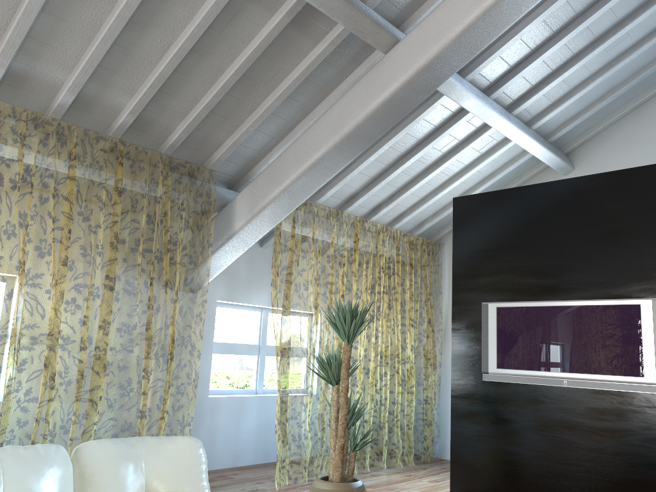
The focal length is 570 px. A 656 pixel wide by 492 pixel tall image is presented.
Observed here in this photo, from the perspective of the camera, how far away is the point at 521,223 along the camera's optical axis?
472 cm

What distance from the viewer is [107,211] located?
31.1 feet

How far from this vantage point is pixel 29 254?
340 inches

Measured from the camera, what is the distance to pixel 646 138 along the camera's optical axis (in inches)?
226

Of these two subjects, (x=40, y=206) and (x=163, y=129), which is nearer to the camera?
(x=163, y=129)

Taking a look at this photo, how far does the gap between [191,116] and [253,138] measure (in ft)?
2.03

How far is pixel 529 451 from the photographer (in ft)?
14.3

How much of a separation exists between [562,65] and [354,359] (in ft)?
28.2

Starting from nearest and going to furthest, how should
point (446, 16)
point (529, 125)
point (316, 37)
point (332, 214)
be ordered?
point (446, 16) < point (316, 37) < point (529, 125) < point (332, 214)

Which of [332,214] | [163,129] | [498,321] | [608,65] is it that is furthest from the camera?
[332,214]

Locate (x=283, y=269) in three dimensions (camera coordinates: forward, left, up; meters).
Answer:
(11.49, 0.90, -0.47)

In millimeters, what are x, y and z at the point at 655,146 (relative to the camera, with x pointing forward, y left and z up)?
(5667, -3269, 994)

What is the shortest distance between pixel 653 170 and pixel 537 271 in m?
1.10

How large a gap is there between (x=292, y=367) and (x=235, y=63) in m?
8.22

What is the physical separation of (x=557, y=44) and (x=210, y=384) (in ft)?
14.5

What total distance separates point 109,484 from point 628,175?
3.97 meters

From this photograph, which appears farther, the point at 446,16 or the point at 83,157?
the point at 83,157

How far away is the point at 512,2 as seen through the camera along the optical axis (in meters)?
3.42

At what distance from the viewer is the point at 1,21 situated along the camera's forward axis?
3.22 meters

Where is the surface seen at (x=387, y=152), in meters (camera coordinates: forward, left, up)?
(5.37, -0.56, 0.88)

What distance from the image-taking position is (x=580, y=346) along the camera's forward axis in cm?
418

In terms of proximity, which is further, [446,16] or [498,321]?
[498,321]

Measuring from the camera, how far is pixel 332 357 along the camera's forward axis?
4159 millimetres
